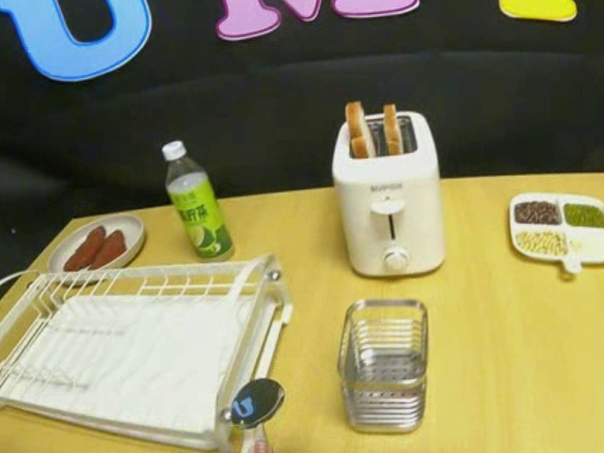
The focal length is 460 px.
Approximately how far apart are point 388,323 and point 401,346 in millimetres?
37

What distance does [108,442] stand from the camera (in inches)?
16.86

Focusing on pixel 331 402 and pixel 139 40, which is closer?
pixel 331 402

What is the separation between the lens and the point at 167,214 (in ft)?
2.919

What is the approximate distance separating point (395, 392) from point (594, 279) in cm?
33.0

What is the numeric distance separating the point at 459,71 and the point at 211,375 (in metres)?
0.704

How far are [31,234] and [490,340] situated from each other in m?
1.109

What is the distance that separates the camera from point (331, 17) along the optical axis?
2.384ft

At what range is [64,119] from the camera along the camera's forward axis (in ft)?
2.854

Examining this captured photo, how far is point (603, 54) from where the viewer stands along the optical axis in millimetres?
702

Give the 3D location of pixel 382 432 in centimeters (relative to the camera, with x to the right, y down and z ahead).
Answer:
(7.9, 21.7, 38.8)

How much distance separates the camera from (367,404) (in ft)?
1.231

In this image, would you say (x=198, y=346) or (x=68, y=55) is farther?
(x=68, y=55)

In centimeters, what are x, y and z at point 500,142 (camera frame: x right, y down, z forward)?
(38.6, -19.8, 84.0)

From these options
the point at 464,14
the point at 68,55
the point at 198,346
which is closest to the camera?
the point at 198,346

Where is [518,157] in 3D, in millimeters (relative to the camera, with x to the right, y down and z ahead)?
(433, -169, 855)

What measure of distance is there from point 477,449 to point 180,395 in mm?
320

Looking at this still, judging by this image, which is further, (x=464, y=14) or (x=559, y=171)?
(x=559, y=171)

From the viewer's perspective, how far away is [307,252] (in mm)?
688

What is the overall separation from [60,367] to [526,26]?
0.995 meters

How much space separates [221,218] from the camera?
0.687m

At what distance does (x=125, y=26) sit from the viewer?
741mm

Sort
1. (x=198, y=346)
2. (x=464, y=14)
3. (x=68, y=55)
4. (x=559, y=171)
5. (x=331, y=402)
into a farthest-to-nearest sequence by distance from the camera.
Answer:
1. (x=559, y=171)
2. (x=68, y=55)
3. (x=464, y=14)
4. (x=198, y=346)
5. (x=331, y=402)
